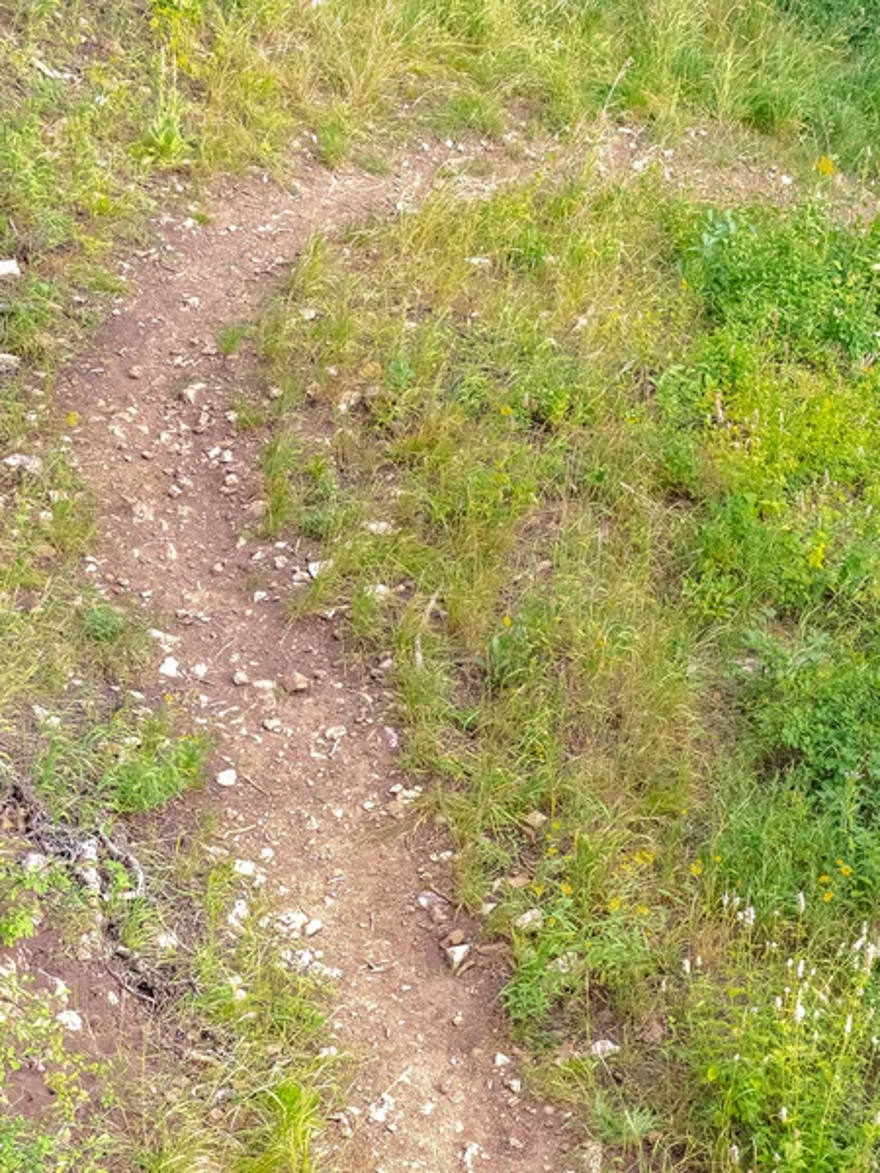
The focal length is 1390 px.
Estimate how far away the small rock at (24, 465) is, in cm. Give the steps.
Edges: (2, 460), (42, 466)
Physical span ~ 17.4 cm
Span in the image = sqrt((42 - 2)**2 + (466 - 460)**2) = 40 px
Distance from the camera = focal length * physical span / span in the image = 1390 * 17.4 / 40 = 604.6 cm
